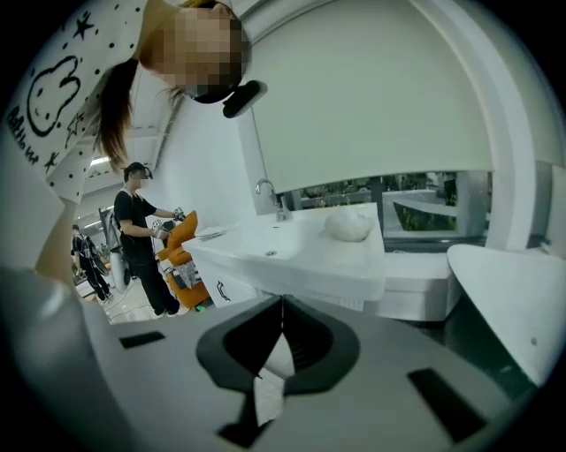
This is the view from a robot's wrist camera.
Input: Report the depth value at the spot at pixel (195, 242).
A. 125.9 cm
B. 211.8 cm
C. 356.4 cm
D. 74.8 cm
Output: D. 74.8 cm
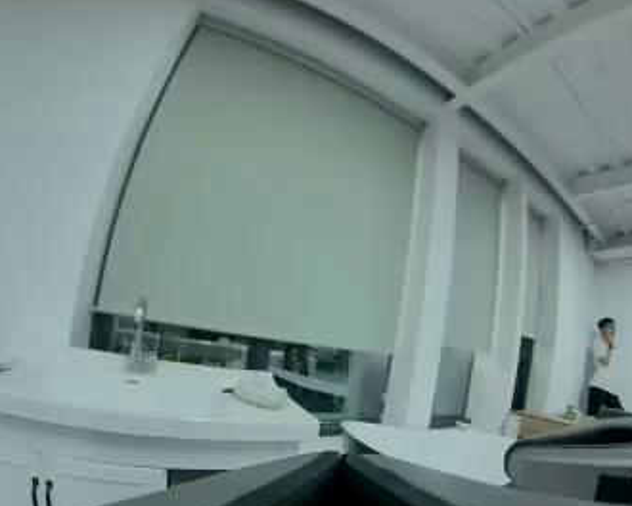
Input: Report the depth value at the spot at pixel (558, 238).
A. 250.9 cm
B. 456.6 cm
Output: A. 250.9 cm
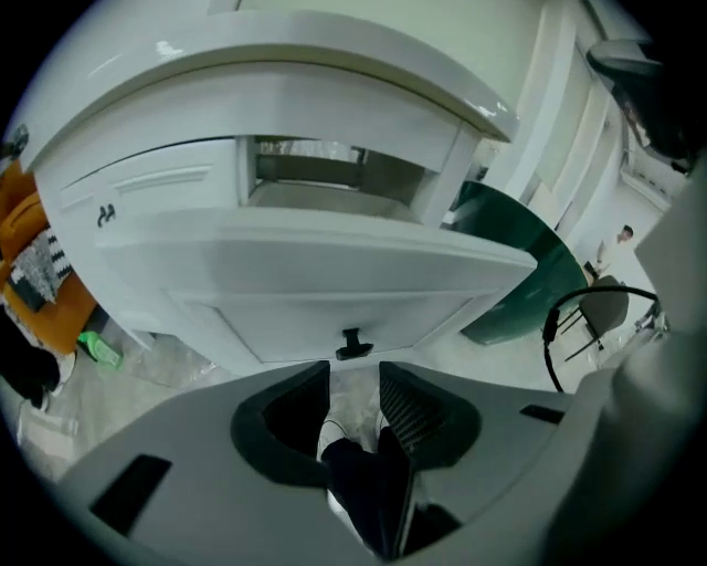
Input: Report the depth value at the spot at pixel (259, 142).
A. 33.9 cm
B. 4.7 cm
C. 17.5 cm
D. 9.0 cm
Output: C. 17.5 cm
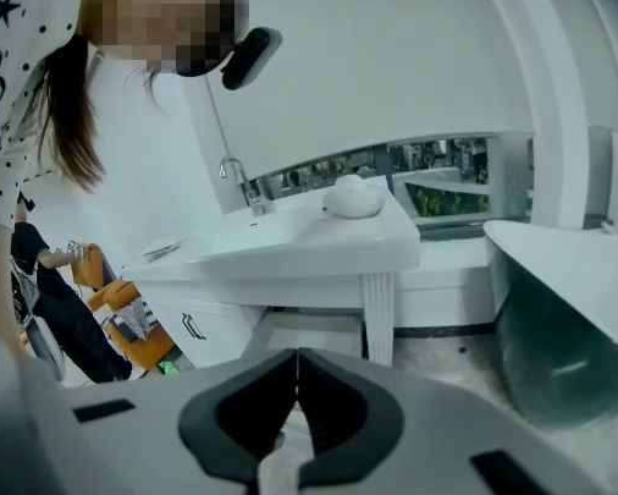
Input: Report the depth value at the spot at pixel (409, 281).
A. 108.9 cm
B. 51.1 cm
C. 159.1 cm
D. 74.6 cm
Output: D. 74.6 cm
